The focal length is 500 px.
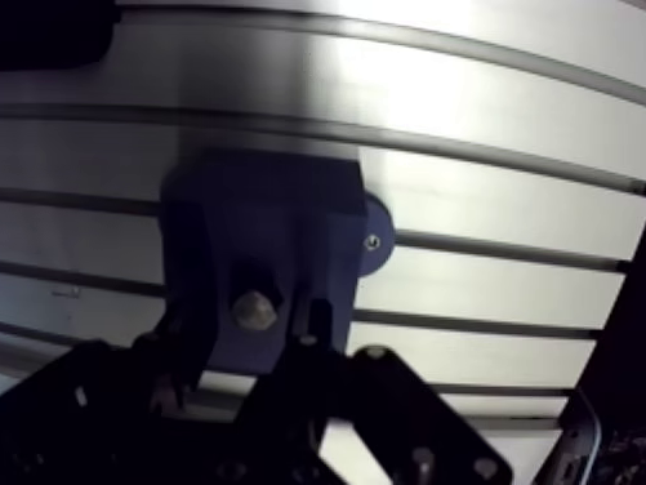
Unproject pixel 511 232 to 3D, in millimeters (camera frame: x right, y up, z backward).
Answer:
(99, 5, -248)

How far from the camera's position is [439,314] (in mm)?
271

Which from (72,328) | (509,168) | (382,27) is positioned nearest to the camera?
(382,27)

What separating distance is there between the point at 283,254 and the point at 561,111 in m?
0.155

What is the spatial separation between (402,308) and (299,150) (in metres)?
0.105

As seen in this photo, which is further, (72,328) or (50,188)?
(72,328)

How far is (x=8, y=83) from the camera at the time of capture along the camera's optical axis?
21.5cm

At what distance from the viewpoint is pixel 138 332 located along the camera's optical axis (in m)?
0.282

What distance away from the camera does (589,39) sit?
0.201 m

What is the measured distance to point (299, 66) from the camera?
215 millimetres

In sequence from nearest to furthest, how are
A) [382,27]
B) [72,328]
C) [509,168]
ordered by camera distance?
[382,27], [509,168], [72,328]

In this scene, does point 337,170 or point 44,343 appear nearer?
point 337,170

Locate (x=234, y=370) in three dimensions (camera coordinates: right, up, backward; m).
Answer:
(-0.038, -0.054, -0.204)

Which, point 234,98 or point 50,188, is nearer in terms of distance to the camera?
point 234,98

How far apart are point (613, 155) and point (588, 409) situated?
19.4 centimetres

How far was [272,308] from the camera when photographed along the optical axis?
179 millimetres

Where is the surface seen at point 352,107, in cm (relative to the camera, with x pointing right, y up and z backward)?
(1.3, 6.2, -22.3)

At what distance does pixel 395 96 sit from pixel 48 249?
0.211m

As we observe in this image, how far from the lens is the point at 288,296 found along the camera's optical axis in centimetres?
18.6

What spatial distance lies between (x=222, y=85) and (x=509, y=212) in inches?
6.16

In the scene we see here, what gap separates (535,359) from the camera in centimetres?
28.5

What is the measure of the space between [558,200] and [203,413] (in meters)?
0.249

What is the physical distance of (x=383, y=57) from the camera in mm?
212
